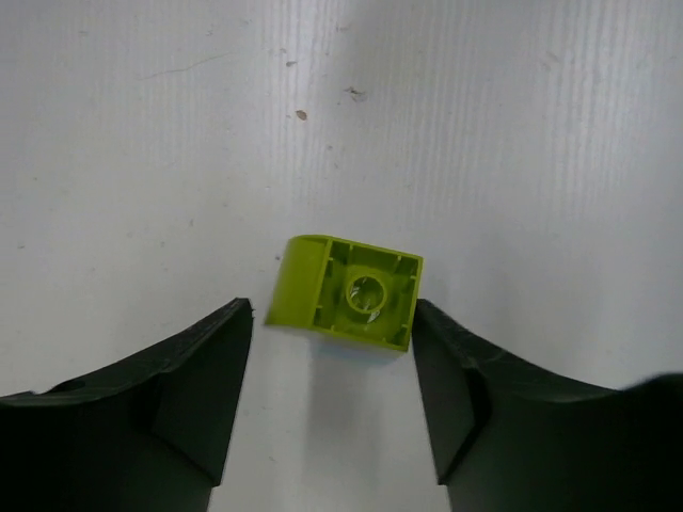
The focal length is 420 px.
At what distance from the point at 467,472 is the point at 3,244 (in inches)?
10.55

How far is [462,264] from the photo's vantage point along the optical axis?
0.199 metres

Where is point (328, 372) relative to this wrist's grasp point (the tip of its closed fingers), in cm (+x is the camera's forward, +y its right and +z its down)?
(6.6, -0.3, 4.1)

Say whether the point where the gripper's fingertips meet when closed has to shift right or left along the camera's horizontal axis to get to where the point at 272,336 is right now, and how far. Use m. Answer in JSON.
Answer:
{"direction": "left", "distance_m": 0.032}

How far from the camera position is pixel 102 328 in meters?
0.230

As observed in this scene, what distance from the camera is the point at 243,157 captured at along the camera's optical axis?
0.207 m

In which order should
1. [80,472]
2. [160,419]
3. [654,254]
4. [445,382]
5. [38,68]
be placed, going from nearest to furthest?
[80,472] → [160,419] → [445,382] → [654,254] → [38,68]

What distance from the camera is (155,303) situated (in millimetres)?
224

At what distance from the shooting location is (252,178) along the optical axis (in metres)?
0.208

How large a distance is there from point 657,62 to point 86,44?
26.9 cm

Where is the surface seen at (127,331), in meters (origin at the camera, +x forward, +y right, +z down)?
(0.228, -0.120, 0.038)

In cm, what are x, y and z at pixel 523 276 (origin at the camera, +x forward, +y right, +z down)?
(19.6, 8.4, 0.7)

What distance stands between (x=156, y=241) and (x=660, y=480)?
0.736ft

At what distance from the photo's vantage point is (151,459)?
0.076 meters

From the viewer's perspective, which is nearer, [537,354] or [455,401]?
[455,401]

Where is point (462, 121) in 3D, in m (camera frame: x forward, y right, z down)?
(0.191, 0.054, -0.065)

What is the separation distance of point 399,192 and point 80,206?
0.170 m

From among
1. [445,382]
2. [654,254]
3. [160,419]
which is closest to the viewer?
[160,419]

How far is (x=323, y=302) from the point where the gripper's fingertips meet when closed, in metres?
0.004

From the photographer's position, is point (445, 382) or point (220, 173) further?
point (220, 173)

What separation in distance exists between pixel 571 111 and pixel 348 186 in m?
0.105

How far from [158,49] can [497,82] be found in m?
0.165

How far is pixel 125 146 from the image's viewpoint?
21.5cm

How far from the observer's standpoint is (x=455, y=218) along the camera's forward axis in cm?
19.7

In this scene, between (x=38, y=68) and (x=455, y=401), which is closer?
(x=455, y=401)

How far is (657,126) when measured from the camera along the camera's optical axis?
7.11 inches

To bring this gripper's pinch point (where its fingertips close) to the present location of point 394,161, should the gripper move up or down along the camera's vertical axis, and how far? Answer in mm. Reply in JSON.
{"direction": "up", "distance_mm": 64}
